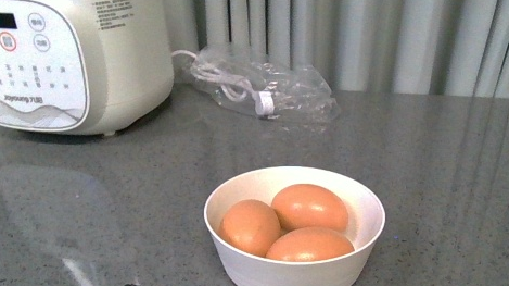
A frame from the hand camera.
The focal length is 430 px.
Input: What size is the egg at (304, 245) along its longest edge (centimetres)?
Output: 4.9
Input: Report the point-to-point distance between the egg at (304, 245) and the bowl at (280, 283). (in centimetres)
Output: 2.6
